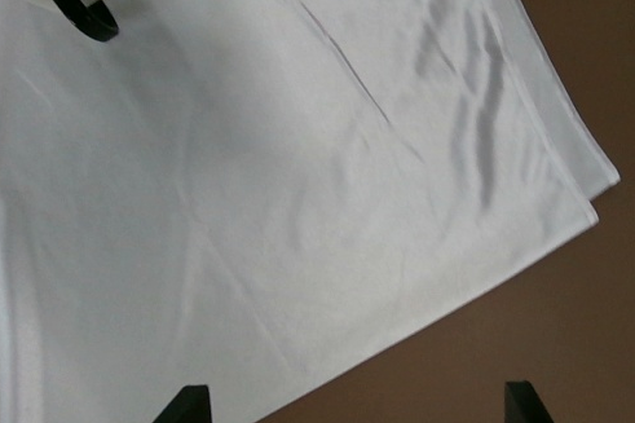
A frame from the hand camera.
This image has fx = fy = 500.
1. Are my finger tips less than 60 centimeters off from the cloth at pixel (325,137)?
Yes
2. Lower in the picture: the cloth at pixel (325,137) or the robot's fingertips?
The robot's fingertips
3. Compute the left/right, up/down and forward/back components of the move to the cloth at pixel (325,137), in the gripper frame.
Left by 4.9 centimeters, up by 8.9 centimeters and forward by 31.7 centimeters
